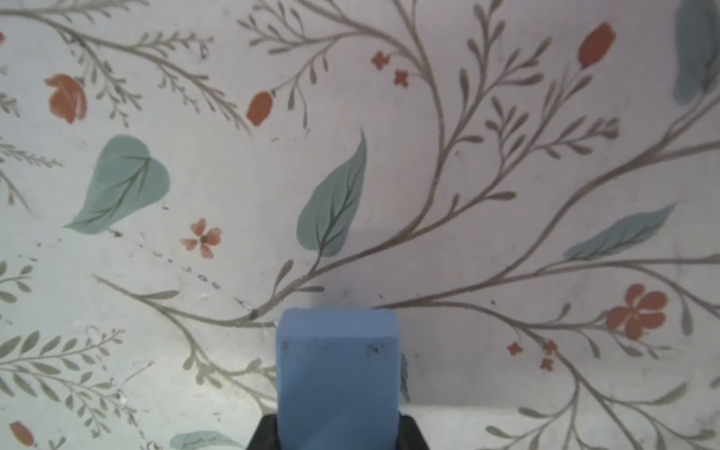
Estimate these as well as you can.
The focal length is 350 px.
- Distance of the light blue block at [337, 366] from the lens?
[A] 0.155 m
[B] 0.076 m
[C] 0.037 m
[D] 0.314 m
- [B]
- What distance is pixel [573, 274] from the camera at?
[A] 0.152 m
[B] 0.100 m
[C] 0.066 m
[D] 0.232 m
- [B]
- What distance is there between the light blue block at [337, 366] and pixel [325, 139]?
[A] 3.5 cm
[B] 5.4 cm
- [B]
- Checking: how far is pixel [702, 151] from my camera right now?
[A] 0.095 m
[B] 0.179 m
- [A]
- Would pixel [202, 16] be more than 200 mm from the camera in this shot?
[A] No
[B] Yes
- [A]
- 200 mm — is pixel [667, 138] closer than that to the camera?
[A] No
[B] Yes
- [B]
